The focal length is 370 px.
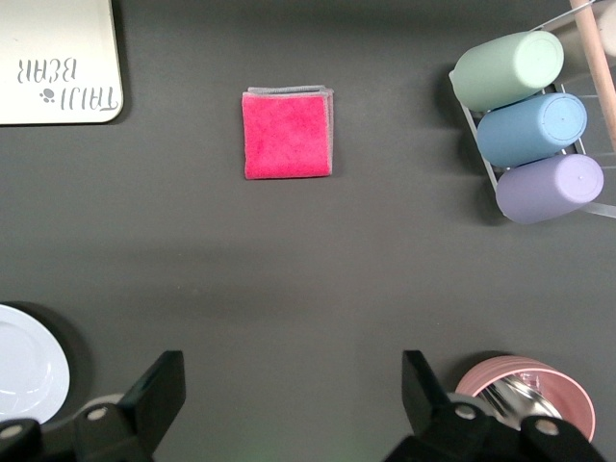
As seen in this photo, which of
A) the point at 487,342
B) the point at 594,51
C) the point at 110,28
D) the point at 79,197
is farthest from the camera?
the point at 487,342

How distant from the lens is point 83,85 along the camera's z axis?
507mm

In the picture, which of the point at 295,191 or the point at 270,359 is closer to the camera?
the point at 295,191

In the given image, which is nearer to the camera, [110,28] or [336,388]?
[110,28]

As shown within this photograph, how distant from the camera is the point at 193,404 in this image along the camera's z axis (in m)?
0.62

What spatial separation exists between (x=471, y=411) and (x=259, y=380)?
0.55 metres

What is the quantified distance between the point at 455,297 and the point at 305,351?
24.9 centimetres

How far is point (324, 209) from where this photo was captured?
21.39 inches

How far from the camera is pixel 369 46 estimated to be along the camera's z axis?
19.50 inches

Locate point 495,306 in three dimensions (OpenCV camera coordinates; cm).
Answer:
(28.6, 11.5, 57.4)

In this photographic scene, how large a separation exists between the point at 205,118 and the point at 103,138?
0.15 meters

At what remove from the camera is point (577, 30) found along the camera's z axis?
0.38 meters

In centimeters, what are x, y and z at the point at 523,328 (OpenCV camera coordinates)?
(33.4, 15.1, 58.1)

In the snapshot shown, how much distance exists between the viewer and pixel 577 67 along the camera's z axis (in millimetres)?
408

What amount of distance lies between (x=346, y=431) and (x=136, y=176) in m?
0.53

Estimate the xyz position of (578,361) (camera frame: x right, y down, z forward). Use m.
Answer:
(0.430, 0.207, 0.592)

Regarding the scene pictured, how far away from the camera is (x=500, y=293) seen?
1.868 feet

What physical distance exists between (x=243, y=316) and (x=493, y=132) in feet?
1.41

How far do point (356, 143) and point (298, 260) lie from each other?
0.620 ft

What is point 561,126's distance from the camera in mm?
369

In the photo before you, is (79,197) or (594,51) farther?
(79,197)

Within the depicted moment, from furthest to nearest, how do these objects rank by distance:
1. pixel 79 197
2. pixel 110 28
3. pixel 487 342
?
pixel 487 342 > pixel 79 197 > pixel 110 28

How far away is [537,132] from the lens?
1.236 feet
